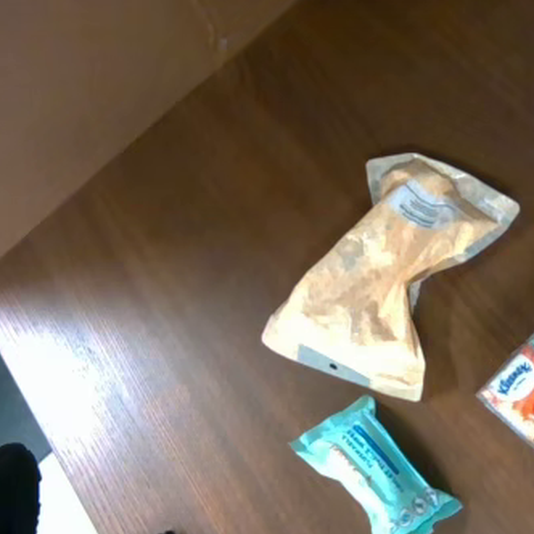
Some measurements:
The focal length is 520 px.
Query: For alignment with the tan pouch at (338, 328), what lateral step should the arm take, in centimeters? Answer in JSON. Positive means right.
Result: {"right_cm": 0.6}
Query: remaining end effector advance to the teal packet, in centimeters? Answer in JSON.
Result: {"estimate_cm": 24.0}
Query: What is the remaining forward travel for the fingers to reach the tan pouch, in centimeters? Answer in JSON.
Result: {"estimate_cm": 31.7}
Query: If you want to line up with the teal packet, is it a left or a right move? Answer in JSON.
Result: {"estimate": "right"}
